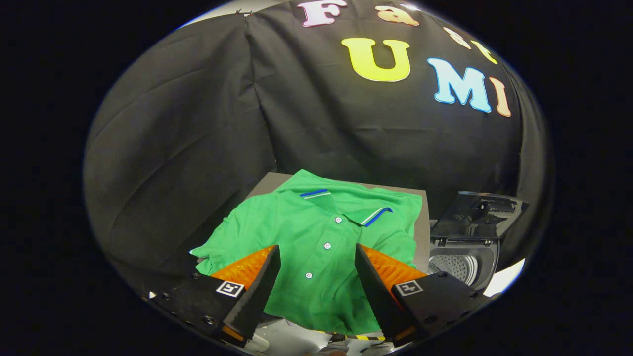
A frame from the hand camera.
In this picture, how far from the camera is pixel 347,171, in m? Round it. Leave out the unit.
0.92

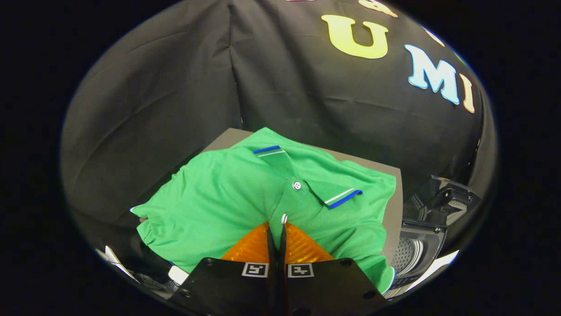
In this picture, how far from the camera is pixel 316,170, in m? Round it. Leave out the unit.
0.21

